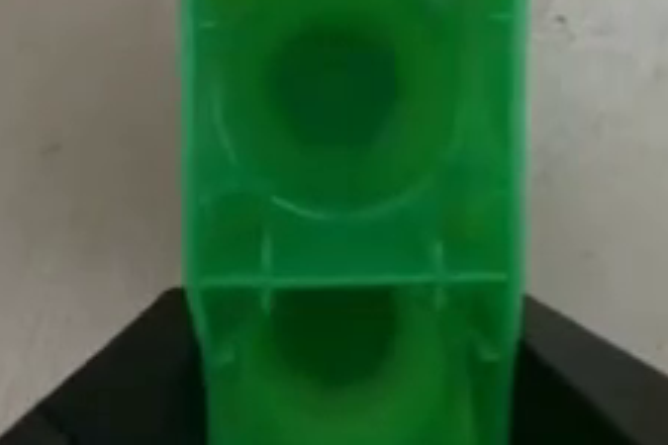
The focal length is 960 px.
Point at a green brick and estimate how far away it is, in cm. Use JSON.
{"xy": [348, 247], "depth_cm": 9.2}
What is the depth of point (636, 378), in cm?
8.1
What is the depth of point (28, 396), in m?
0.13
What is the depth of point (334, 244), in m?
0.09
